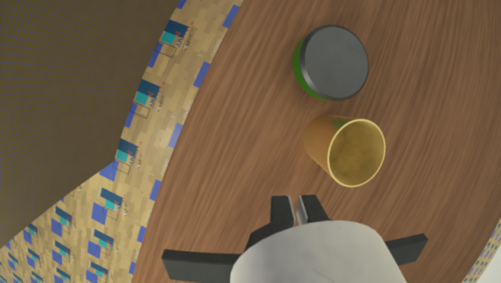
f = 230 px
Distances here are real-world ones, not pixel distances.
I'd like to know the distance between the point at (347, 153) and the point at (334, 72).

Approx. 4.0 inches.

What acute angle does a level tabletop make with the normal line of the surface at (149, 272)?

Approx. 90°.

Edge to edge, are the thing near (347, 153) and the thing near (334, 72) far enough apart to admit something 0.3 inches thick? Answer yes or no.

Yes.

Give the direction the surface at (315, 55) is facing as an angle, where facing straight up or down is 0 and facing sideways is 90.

Approx. 0°.

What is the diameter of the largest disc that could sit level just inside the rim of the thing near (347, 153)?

Approx. 2.5 inches.

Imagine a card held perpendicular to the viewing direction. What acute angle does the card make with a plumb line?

Approx. 77°.

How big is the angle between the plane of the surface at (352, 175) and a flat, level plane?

Approx. 87°.

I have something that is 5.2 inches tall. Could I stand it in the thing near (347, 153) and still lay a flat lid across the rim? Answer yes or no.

No.

